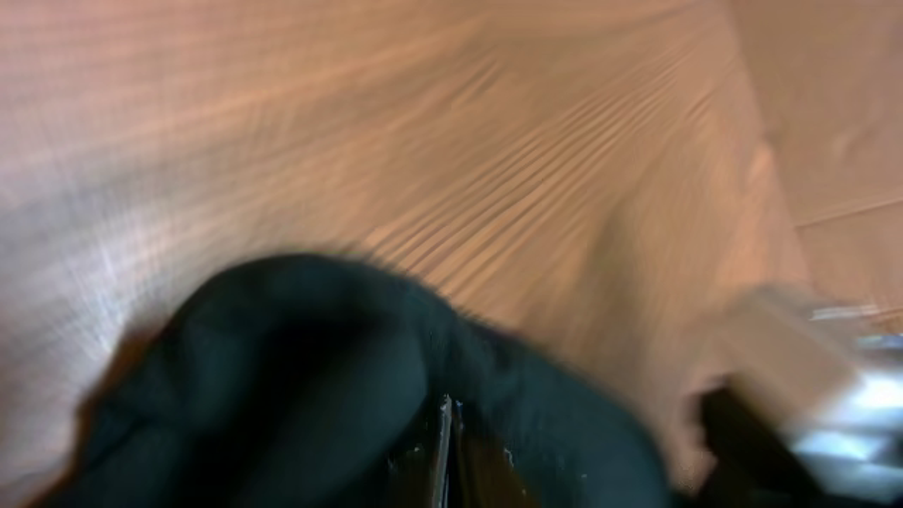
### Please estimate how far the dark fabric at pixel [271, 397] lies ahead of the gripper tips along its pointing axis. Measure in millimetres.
8 millimetres

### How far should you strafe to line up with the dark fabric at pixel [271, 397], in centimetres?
4.0 centimetres left

